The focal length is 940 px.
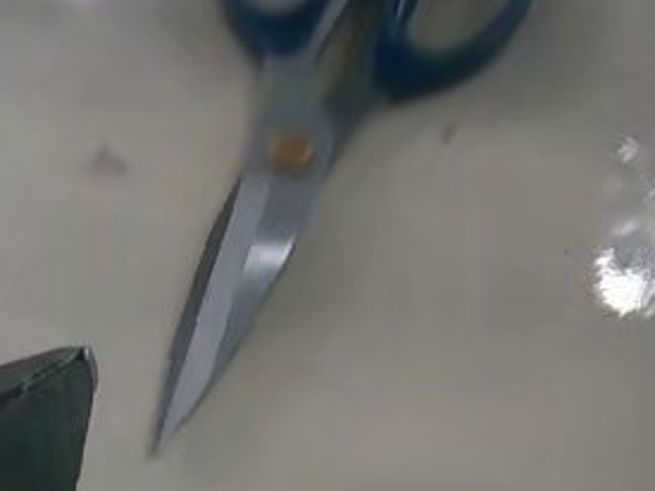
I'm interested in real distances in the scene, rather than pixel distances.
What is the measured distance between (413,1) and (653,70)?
0.058 m

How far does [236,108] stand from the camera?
20.5 centimetres

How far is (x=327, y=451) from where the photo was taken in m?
0.151

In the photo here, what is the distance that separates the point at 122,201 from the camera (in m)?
0.185

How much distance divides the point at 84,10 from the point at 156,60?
2.5cm

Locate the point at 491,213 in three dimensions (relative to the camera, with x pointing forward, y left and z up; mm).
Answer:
(188, -33, 6)

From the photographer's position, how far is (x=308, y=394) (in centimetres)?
15.8

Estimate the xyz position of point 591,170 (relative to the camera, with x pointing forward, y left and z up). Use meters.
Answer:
(0.197, -0.055, 0.015)

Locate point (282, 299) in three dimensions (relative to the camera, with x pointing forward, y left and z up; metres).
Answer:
(0.171, 0.008, -0.010)

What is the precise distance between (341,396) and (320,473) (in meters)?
0.015

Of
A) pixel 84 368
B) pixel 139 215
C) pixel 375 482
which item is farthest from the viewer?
pixel 139 215

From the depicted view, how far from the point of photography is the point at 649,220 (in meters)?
0.189

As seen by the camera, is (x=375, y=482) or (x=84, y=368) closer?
(x=84, y=368)

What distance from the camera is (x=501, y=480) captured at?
0.148m

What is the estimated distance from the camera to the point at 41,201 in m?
0.184

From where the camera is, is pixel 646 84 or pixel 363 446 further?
pixel 646 84

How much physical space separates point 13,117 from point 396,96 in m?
0.081

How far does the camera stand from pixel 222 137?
199mm

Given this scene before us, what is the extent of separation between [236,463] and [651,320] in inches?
3.17

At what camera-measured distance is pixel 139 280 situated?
0.566 feet

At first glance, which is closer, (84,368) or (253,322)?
(84,368)

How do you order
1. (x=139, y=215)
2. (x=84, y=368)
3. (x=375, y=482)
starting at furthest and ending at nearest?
1. (x=139, y=215)
2. (x=375, y=482)
3. (x=84, y=368)

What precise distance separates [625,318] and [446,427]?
43 mm
